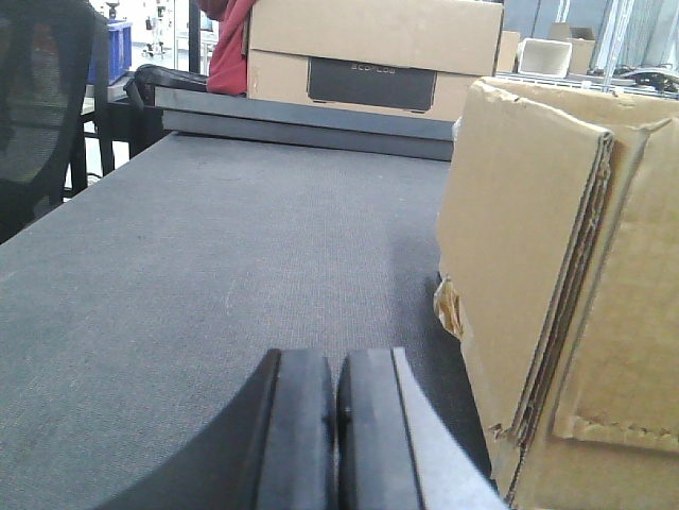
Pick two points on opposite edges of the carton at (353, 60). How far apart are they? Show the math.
Actual size: about 45.1 cm
Edges: (248, 60), (494, 60)
Size in the image = 494 - 248 = 246 px
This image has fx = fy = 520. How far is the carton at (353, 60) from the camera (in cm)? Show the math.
Distance = focal length * actual size / size in the image = 520 * 45.1 / 246 = 95.3 cm
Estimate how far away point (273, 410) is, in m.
0.082
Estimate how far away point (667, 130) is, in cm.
18.9
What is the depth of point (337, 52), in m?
0.948
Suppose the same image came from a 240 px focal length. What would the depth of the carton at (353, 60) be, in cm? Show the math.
Distance = focal length * actual size / size in the image = 240 * 45.1 / 246 = 44.0 cm
